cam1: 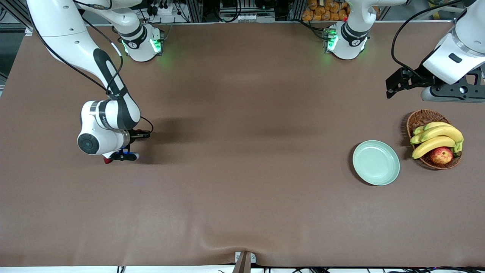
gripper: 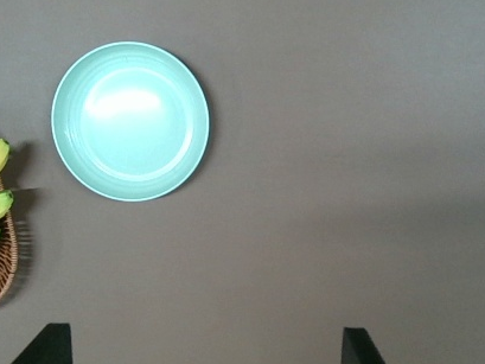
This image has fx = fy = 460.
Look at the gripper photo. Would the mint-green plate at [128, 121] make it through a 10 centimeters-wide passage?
no
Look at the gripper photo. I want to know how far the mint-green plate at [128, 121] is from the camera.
59.0 centimeters
